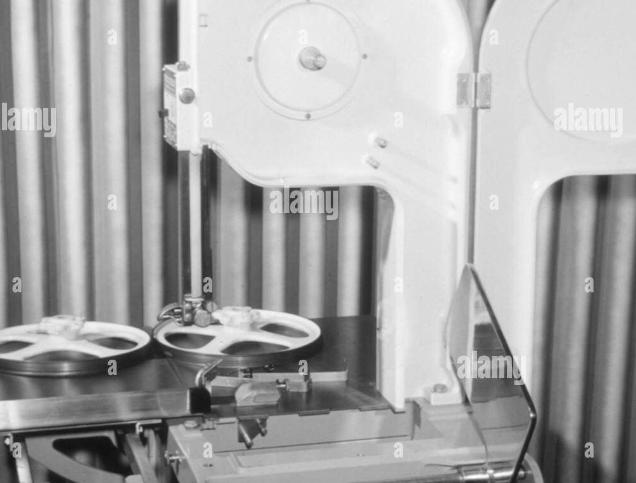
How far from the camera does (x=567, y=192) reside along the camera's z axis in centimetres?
250

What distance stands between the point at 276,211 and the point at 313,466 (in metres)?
0.95

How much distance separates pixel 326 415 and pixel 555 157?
545 mm

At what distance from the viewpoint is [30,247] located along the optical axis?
2.22 m

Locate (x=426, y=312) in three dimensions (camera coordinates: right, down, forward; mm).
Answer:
(175, 114, 1653)

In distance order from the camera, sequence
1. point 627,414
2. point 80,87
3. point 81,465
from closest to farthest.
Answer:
1. point 81,465
2. point 80,87
3. point 627,414

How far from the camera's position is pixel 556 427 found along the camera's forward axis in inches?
102

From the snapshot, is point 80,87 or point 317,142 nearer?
point 317,142

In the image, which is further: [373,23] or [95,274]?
[95,274]

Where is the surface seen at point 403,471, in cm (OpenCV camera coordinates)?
(12, 33, 148)

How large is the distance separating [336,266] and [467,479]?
3.44 feet

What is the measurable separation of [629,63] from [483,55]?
239 mm

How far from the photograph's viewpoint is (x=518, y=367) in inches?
62.1

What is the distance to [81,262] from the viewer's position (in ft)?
7.37

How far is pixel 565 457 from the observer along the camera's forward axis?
2612 millimetres

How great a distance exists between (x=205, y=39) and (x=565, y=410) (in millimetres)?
1535

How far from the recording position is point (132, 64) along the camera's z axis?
7.37ft

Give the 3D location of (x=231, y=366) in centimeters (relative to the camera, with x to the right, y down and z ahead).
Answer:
(-14, 20, 167)

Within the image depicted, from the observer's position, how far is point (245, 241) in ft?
7.70

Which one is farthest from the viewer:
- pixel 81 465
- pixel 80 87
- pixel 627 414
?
pixel 627 414

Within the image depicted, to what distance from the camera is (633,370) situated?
8.57ft

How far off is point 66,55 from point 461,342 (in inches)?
43.5

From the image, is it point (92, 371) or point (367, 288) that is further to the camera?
point (367, 288)
